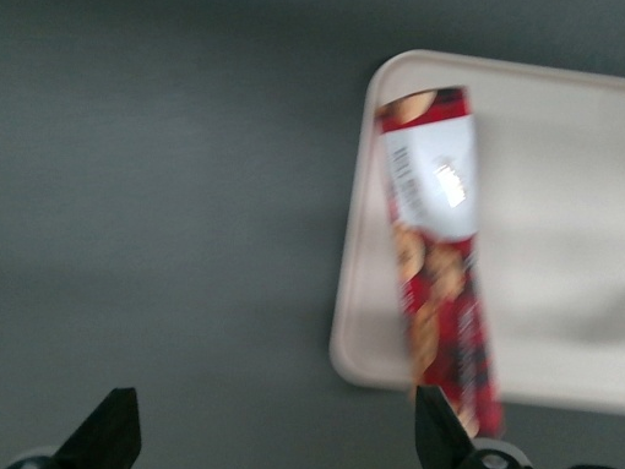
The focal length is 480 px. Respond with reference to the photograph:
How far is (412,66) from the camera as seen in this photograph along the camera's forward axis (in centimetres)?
36.0

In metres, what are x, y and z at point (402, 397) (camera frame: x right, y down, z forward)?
(0.079, 0.143, 0.417)

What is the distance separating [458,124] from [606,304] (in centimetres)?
20.5

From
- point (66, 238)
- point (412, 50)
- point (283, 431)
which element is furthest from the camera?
point (283, 431)

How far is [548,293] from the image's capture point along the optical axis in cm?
39.6

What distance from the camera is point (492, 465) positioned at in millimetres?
101

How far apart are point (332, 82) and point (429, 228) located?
13.4 cm

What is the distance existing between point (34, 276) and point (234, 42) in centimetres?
25.0

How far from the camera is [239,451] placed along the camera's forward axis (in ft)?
1.388

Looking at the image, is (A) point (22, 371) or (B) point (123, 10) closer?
(B) point (123, 10)

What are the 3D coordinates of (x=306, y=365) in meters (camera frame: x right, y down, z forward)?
(-0.005, 0.113, 0.409)

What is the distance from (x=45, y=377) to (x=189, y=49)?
0.302 m

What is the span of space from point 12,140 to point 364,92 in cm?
27.8

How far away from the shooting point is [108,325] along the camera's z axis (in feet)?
1.308

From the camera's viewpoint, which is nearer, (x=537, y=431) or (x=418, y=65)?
(x=418, y=65)

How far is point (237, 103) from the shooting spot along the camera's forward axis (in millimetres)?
368

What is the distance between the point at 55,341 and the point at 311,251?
0.231 meters

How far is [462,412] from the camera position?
1.141ft

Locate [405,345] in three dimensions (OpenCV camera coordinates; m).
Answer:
(0.079, 0.095, 0.404)

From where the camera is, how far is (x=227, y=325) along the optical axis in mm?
401

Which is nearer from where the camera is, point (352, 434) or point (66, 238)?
point (66, 238)

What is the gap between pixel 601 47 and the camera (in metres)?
0.365

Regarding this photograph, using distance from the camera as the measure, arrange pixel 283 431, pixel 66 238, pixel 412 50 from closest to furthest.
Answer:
pixel 412 50 → pixel 66 238 → pixel 283 431
